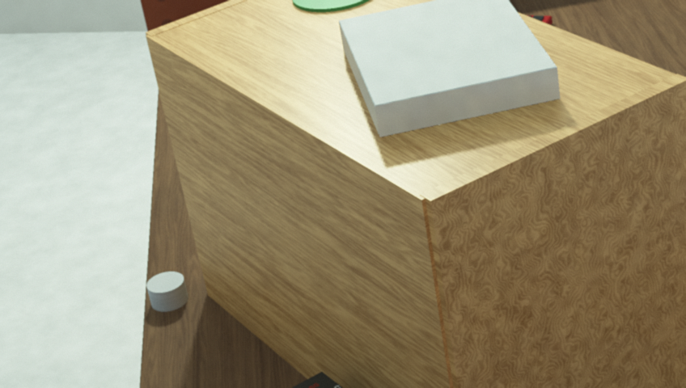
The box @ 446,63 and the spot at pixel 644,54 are 2.8 feet apart.
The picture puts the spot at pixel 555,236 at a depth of 4.2 feet.
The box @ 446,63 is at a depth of 4.4 feet.
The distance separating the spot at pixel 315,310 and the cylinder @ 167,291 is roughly 1.0 feet.
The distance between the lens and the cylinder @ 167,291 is 5.6 feet.
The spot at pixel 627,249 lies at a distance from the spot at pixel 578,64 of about 0.6 feet.
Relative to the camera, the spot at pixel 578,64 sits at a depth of 4.5 feet.
